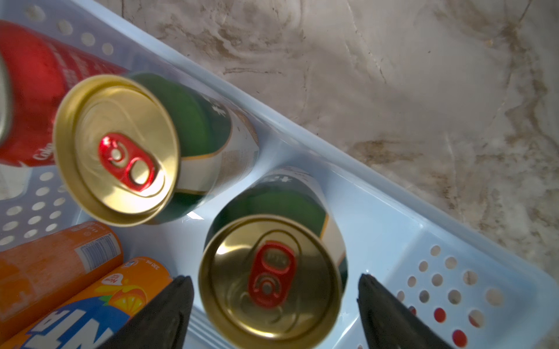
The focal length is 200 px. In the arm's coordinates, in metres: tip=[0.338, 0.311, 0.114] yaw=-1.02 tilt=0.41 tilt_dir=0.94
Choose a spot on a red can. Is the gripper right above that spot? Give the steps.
Red can: pixel (43, 66)
Where the gripper would land: (276, 285)
Offset right in the image ≈ -0.103 m
Offset up in the image ≈ 0.095 m
Image right, in the arm's axes = (cos(yaw), sin(yaw)) = (cos(-1.02), sin(-1.02)) = (0.523, -0.852)
Image up, in the arm's axes = (-sin(yaw), cos(yaw)) = (0.852, 0.523)
Move = offset right × image right + offset up × image up = -0.103 × (0.523, -0.852) + 0.095 × (0.852, 0.523) = (0.027, 0.137) m
Target = tip + move = (0.338, 0.311) + (0.027, 0.137) = (0.365, 0.448) m
Length of the move = √(0.027² + 0.137²) = 0.140 m
Lined up (within 0.02 m)? 0.140 ≥ 0.02, so no
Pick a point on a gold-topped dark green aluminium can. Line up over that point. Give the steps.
Gold-topped dark green aluminium can: pixel (152, 144)
Where the gripper would land: (276, 285)
Offset right in the image ≈ -0.045 m
Offset up in the image ≈ 0.062 m
Image right, in the arm's axes = (cos(yaw), sin(yaw)) = (cos(-1.02), sin(-1.02)) = (0.523, -0.852)
Image up, in the arm's axes = (-sin(yaw), cos(yaw)) = (0.852, 0.523)
Move = offset right × image right + offset up × image up = -0.045 × (0.523, -0.852) + 0.062 × (0.852, 0.523) = (0.029, 0.071) m
Target = tip + move = (0.338, 0.311) + (0.029, 0.071) = (0.367, 0.382) m
Length of the move = √(0.029² + 0.071²) = 0.077 m
Already lined up (within 0.02 m)? 0.077 ≥ 0.02, so no
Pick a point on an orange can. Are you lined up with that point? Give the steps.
Orange can: pixel (51, 267)
Where the gripper would land: (276, 285)
Offset right in the image ≈ -0.184 m
Offset up in the image ≈ -0.024 m, ignoring height (the point only appears above the landing spot because of the viewpoint)
Image right, in the arm's axes = (cos(yaw), sin(yaw)) = (cos(-1.02), sin(-1.02)) = (0.523, -0.852)
Image up, in the arm's axes = (-sin(yaw), cos(yaw)) = (0.852, 0.523)
Move = offset right × image right + offset up × image up = -0.184 × (0.523, -0.852) + (-0.024) × (0.852, 0.523) = (-0.117, 0.144) m
Target = tip + move = (0.338, 0.311) + (-0.117, 0.144) = (0.221, 0.455) m
Length of the move = √((-0.117)² + 0.144²) = 0.186 m
Lined up (within 0.02 m)? 0.186 ≥ 0.02, so no
